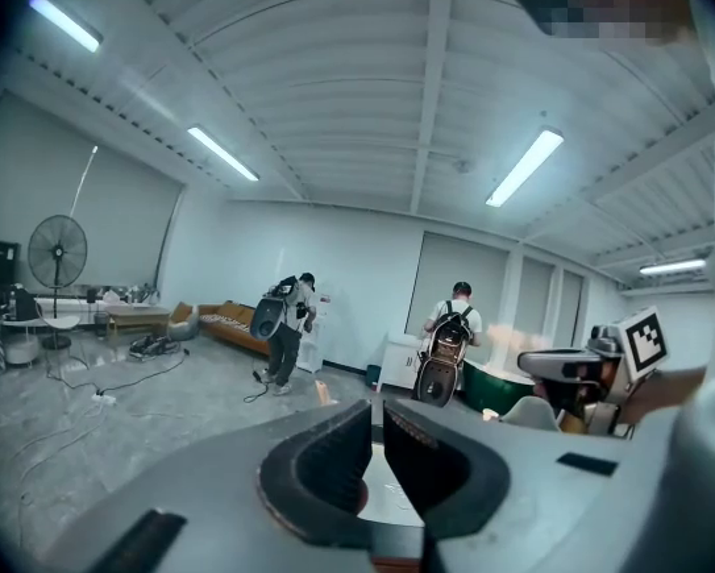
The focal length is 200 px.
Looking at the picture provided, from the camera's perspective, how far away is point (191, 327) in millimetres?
2848

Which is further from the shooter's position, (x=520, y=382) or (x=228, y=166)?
(x=228, y=166)

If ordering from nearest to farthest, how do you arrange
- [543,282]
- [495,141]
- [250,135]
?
[495,141] → [250,135] → [543,282]

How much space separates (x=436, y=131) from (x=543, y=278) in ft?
10.586

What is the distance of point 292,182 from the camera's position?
3046 mm

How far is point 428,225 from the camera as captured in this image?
3.269 metres

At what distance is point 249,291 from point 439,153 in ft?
12.712

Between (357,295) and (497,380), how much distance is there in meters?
2.492

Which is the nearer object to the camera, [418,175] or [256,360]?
[418,175]

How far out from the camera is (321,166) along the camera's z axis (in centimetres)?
270.4

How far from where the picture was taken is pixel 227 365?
7.939 feet

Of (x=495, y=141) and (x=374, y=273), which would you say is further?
(x=374, y=273)

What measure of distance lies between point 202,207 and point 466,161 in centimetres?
461.5

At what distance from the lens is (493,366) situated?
281.0 centimetres

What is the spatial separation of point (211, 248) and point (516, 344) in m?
6.373

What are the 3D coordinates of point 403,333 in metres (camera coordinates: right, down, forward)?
(0.756, 0.782, 3.149)

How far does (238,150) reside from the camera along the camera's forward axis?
2542 mm

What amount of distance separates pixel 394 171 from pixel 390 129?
72.5 cm

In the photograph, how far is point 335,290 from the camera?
342.0 cm

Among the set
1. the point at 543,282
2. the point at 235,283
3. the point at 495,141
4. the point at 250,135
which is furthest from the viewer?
the point at 235,283

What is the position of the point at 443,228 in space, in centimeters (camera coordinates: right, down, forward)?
(147.0, -103.1, 322.3)

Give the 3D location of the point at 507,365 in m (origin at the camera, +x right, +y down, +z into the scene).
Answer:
(2.626, 1.367, 2.766)

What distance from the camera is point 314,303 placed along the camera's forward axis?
3008 mm
